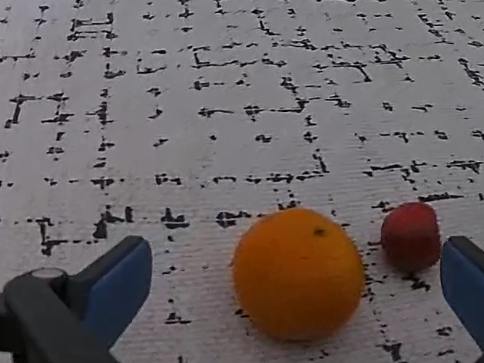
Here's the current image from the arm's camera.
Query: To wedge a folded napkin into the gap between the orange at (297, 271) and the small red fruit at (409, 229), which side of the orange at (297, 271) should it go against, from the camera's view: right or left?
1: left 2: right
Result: 2
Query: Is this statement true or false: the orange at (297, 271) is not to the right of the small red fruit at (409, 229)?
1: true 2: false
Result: 1
